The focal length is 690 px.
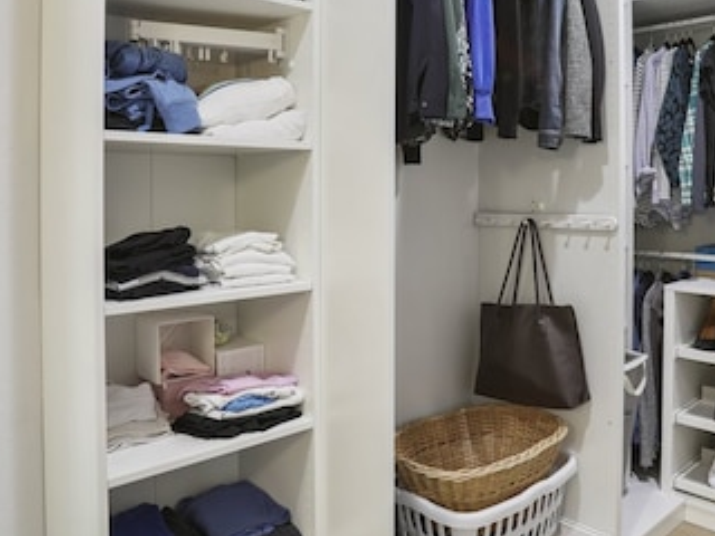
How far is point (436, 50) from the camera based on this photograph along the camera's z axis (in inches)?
64.7

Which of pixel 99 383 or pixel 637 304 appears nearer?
pixel 99 383

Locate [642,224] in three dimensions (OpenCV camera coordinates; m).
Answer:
(1.24, -0.19, 2.87)

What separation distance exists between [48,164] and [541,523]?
175 centimetres

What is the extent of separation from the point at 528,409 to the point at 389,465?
1.04m

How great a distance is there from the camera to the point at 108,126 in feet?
4.56

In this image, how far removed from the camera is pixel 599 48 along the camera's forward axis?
6.88 feet

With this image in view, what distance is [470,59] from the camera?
179cm

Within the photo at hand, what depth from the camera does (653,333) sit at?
109 inches

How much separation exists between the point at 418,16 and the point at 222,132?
581 mm

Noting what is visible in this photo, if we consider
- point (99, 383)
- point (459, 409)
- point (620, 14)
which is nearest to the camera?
point (99, 383)

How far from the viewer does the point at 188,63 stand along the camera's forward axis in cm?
173

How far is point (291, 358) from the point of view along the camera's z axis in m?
1.72

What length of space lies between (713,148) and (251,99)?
6.36 feet

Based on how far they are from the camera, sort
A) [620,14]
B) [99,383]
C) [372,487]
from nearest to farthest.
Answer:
[99,383] < [372,487] < [620,14]

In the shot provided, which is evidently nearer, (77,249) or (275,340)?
(77,249)

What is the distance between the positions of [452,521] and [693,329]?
1.41 m

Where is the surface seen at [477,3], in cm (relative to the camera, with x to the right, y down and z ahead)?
(33, -73, 180)

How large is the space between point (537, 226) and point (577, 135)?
0.42 m

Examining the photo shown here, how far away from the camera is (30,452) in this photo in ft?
5.35

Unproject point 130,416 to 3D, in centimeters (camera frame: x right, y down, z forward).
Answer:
(-48, 31, 159)

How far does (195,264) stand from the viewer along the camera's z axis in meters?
1.54
